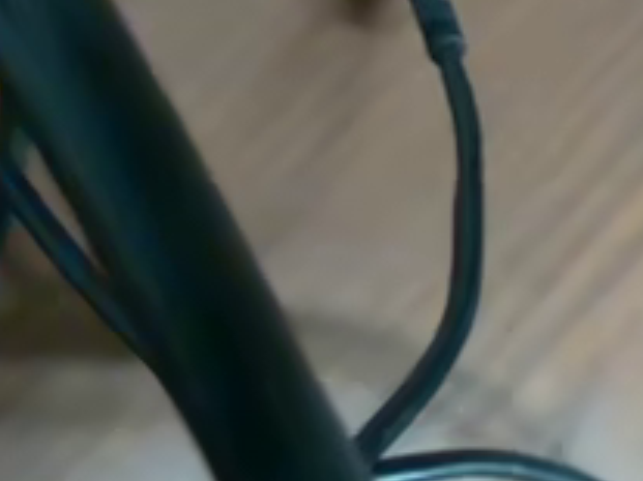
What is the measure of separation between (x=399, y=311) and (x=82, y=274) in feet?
0.190

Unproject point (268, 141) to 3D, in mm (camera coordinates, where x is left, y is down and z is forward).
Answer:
(9, -18, 201)

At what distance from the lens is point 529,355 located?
21.0 centimetres

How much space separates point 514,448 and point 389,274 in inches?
1.76

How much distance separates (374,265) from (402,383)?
2.4 cm

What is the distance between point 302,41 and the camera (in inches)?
8.11

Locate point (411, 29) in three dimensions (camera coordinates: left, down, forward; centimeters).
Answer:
(-1.9, -4.3, 21.3)

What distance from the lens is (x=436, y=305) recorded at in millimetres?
206

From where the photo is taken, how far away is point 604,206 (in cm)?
22.1

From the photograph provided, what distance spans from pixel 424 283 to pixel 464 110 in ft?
0.121

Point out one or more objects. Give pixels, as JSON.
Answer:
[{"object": "thicker black arm cable", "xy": [191, 318]}]

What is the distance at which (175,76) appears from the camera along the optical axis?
0.649 ft

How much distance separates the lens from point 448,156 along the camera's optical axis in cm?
21.2

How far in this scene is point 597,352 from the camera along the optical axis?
0.215 meters

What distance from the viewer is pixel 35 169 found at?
0.189m
